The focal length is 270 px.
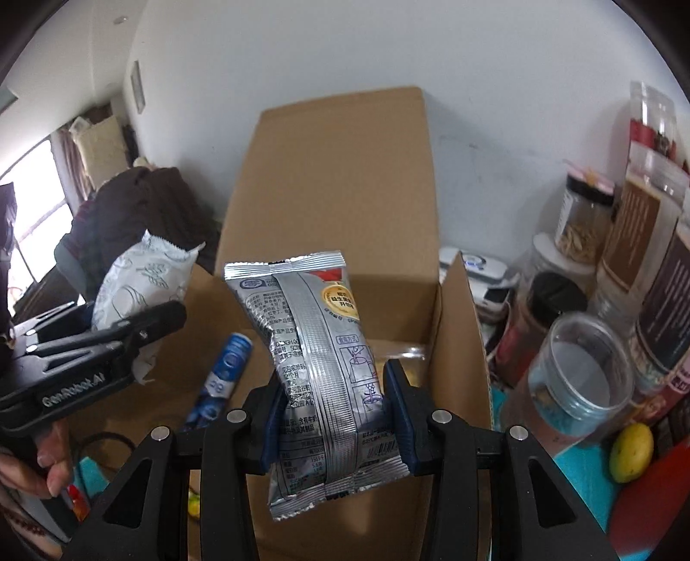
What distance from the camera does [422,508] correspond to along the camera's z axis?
0.444 feet

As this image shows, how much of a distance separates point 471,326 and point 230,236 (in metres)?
0.253

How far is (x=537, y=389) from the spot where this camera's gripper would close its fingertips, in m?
0.131

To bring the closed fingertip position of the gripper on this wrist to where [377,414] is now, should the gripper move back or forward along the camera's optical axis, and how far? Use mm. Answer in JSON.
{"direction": "back", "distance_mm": 38}

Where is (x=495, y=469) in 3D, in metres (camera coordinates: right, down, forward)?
(0.049, 0.055, 0.060)

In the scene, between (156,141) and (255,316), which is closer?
(255,316)

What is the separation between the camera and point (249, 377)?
267mm

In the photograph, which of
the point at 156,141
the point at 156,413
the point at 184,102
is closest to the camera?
the point at 156,413

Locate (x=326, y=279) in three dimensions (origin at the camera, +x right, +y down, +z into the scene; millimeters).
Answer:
(-7, -7, 127)

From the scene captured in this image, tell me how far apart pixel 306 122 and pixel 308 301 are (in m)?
0.274

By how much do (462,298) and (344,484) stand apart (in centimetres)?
12.8

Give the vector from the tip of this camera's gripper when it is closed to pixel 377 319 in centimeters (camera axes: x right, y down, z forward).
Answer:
(3.5, -1.2, 13.0)

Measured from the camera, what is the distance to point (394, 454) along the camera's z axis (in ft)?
0.304

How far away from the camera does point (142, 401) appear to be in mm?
169

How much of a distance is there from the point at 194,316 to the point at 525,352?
319 millimetres

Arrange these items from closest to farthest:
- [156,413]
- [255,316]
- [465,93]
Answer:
[255,316], [156,413], [465,93]

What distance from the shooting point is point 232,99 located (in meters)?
0.486

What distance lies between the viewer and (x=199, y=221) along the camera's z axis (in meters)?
0.657

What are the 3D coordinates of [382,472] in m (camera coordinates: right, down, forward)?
(0.017, 0.072, 0.090)

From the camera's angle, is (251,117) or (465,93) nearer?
(465,93)

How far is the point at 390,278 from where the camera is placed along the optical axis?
22.6 centimetres

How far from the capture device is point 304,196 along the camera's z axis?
0.846 ft

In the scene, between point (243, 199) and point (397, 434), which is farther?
point (243, 199)

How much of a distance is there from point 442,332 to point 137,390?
0.256 metres

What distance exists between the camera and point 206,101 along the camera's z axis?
558 mm

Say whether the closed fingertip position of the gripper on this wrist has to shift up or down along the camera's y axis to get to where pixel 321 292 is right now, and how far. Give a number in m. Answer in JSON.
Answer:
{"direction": "up", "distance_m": 0.038}

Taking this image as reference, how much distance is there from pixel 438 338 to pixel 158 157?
1883 millimetres
